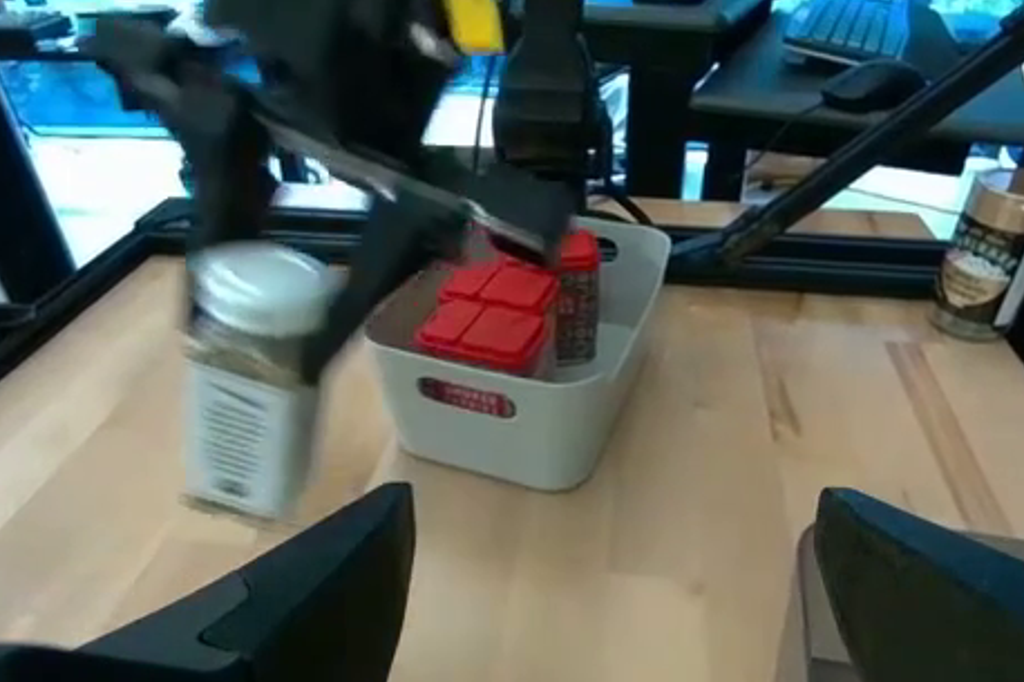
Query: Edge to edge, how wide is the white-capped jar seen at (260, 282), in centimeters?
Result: approx. 4.1 cm
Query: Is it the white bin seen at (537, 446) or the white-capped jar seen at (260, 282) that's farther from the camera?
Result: the white bin
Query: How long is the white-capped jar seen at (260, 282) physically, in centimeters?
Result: approx. 10.6 cm
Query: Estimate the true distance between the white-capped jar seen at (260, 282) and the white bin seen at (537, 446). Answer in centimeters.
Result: approx. 17.6 cm
